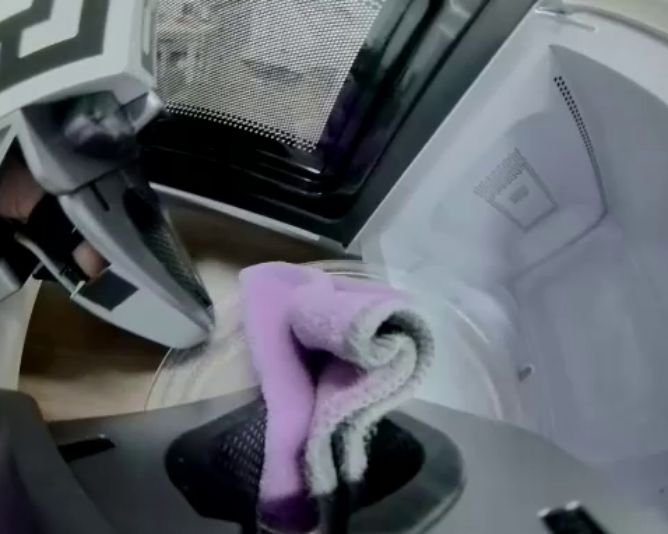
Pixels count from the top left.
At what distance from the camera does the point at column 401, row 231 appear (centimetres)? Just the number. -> 17.4
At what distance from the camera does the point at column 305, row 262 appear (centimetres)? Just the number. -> 19.6
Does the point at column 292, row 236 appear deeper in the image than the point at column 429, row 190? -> yes
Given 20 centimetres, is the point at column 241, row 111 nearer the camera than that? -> yes
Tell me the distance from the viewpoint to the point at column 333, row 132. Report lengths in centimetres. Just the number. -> 13.4
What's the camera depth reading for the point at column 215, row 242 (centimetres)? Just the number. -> 16.9
